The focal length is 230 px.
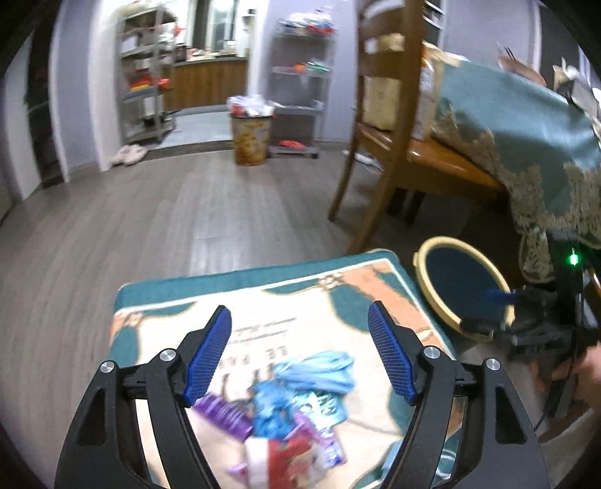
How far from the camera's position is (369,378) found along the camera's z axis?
260 millimetres

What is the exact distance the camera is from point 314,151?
139.9 cm

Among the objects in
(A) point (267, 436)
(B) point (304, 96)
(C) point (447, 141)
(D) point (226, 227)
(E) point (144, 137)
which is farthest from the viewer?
(E) point (144, 137)

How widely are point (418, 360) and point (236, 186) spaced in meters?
1.09

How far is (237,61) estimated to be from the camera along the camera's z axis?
217.7 centimetres

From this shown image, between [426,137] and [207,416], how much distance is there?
30.42 inches

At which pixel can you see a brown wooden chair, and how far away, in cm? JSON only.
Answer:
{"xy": [379, 113], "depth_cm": 50.5}

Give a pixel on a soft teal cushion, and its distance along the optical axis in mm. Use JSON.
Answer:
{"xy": [240, 286], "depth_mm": 345}

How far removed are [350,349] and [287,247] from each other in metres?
0.51

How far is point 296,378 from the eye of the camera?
22.4 cm

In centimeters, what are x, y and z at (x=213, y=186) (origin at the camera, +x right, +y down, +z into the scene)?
(-41.8, -29.4, 102.3)

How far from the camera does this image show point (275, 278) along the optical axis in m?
0.37

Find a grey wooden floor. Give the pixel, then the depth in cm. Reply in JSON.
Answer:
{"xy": [150, 218], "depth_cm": 80.0}

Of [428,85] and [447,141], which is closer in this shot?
[428,85]

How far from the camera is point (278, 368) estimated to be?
0.26m

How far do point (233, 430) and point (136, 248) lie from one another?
0.74 meters

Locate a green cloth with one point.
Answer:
(526, 124)

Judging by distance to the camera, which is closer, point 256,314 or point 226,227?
point 256,314

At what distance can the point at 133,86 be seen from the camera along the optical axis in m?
1.15

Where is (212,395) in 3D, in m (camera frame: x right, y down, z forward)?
(-0.098, 0.161, 0.204)

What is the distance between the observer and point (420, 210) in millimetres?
1087

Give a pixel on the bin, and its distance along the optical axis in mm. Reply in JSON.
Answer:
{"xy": [425, 260], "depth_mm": 396}
